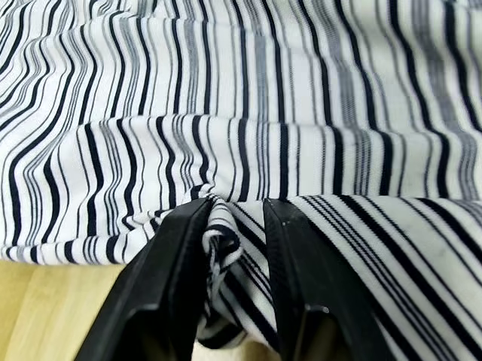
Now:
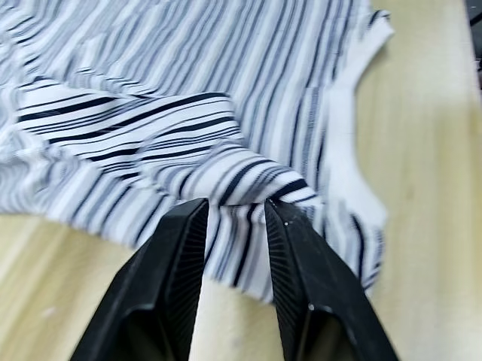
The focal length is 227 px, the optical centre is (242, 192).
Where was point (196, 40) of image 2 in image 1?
out of view
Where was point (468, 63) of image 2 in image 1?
out of view
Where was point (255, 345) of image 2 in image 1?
out of view
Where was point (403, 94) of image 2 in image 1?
out of view
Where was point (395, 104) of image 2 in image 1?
out of view
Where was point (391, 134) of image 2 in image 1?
out of view
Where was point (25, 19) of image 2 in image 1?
out of view
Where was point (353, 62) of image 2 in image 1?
out of view
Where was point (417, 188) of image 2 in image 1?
out of view
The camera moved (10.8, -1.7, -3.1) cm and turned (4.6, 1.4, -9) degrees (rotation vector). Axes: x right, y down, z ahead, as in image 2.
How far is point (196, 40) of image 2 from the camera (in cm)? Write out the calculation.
Match in image 1: out of view, so can't triangulate
Depth by eye ≈ 18.4 cm
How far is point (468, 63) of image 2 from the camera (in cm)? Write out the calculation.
Match in image 1: out of view, so can't triangulate
Depth by eye ≈ 15.1 cm
